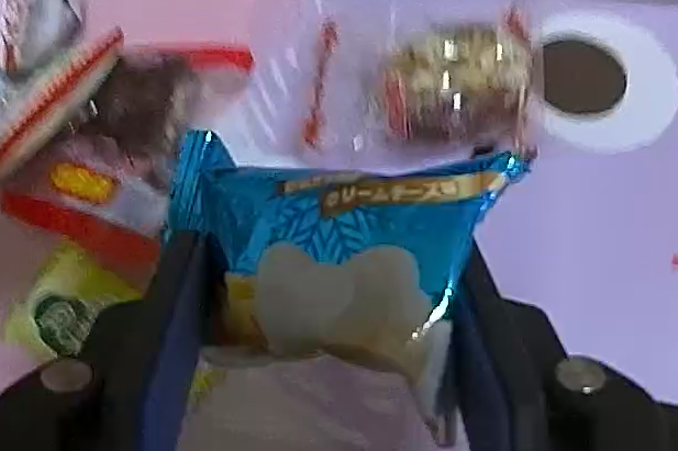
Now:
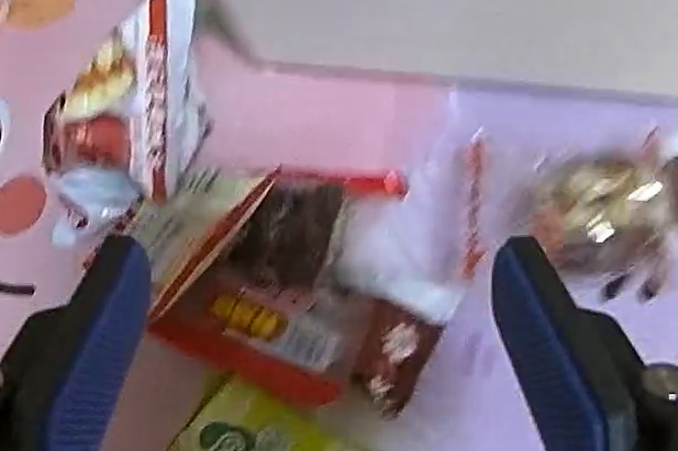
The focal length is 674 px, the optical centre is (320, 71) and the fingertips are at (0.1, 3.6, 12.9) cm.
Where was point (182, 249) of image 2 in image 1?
[22, 110]
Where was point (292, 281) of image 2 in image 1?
[134, 152]
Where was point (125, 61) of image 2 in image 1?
out of view
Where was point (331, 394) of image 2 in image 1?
[152, 252]
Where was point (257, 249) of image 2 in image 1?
[104, 123]
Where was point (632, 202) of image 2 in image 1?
[486, 63]
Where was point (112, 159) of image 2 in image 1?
out of view
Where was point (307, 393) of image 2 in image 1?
[133, 255]
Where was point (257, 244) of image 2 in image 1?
[104, 117]
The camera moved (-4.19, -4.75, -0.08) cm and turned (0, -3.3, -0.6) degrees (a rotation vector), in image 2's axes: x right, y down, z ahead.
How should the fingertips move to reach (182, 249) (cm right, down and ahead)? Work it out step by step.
In image 1: (22, 110)
Lens distortion: large, but it has little effect on this depth
With the camera's turn undone = (22, 110) rotated by (0, 3.3, 0.6) degrees = (67, 106)
Disparity in y = 106 - 249 = -143 px
Pixels from centre = 106 - 71 = 35 px
Depth = (focal length * move down - pixels from centre * move ahead) / disparity = (674 * (-4.75) - 35 * (-0.08)) / (-143) = (-3201.5 - (-2.8)) / (-143) = -3198.7 / (-143) = 22.4 cm
Right of the camera ~ -4.7 cm
Down from the camera ~ 6.1 cm
From the fingertips = (right, down, depth) - fingertips = (-4.7, 6.1, 22.4) - (0.1, 3.6, 12.9) = (-4.8, 2.5, 9.5) cm
If I closed now, would that point be between the fingertips? no
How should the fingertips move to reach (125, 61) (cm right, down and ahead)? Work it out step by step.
In image 1: out of view, so can't triangulate
Depth by eye ~ 25.6 cm
Right of the camera ~ -7.6 cm
Down from the camera ~ -0.4 cm
From the fingertips = (right, down, depth) - fingertips = (-7.6, -0.4, 25.6) - (0.1, 3.6, 12.9) = (-7.7, -4.0, 12.7) cm
If I closed now, would that point be between the fingertips? no
